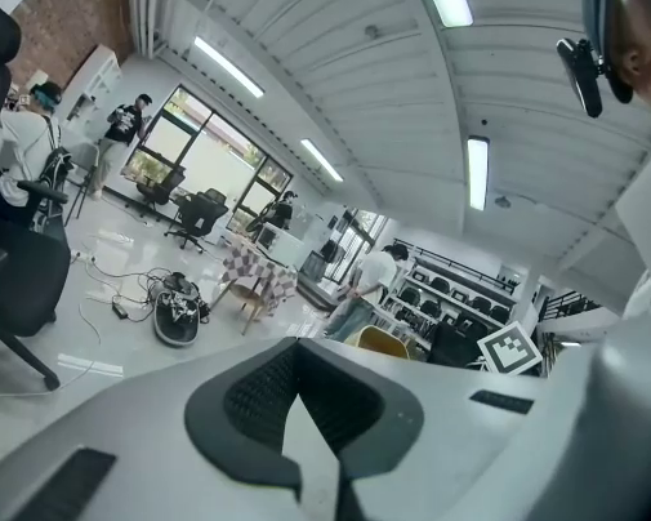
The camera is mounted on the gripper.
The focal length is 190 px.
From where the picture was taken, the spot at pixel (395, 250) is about 8 ft away.
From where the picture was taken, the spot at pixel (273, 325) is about 7 ft away.
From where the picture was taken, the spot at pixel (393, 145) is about 8 ft away.
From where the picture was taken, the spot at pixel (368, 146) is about 10 ft away.
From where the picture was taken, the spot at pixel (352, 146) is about 10 ft away.
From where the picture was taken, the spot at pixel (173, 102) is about 8 ft away.
